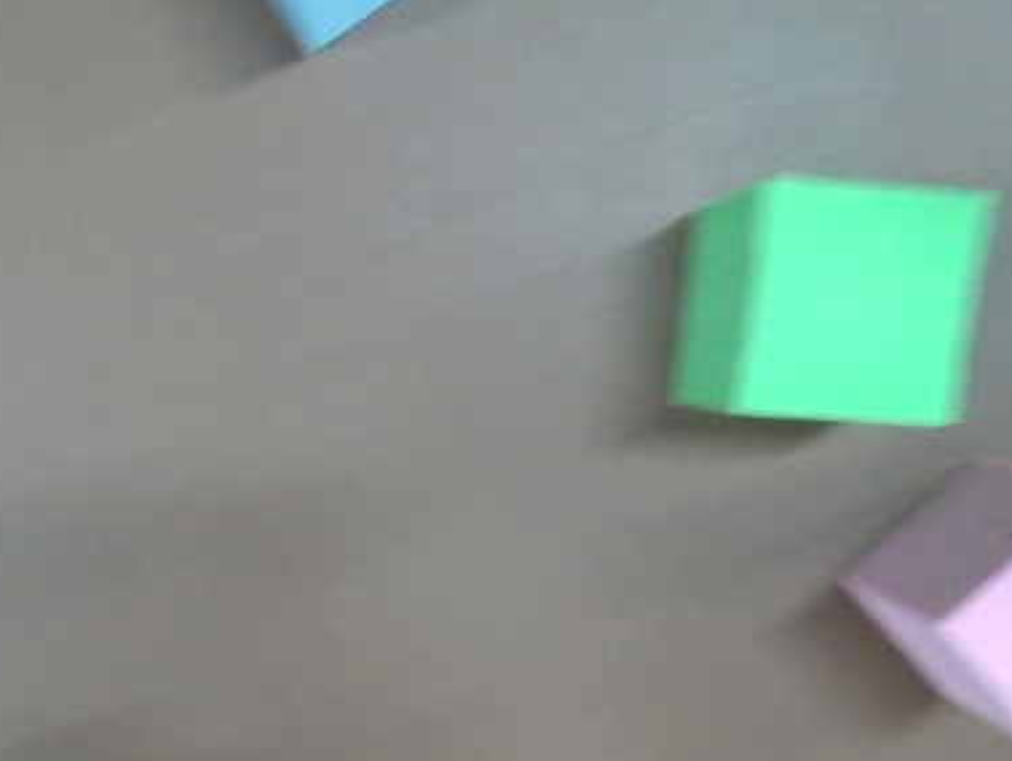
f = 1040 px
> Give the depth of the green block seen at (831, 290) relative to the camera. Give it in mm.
about 275 mm
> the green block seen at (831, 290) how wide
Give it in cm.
about 7.9 cm
